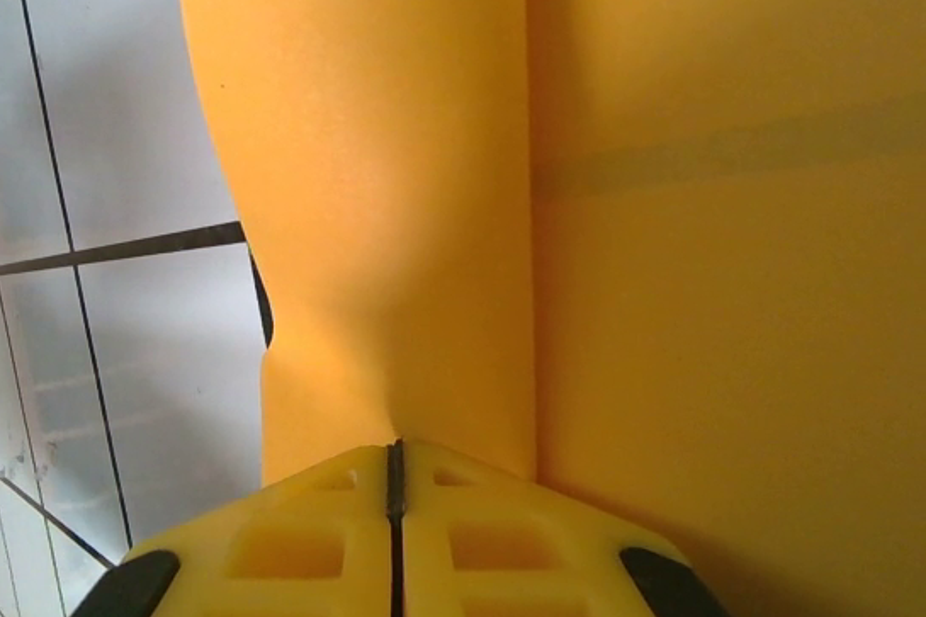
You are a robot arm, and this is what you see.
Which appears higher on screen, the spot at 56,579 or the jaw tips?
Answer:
the jaw tips
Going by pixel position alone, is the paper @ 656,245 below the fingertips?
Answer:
no
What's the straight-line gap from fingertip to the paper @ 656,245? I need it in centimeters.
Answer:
5.0
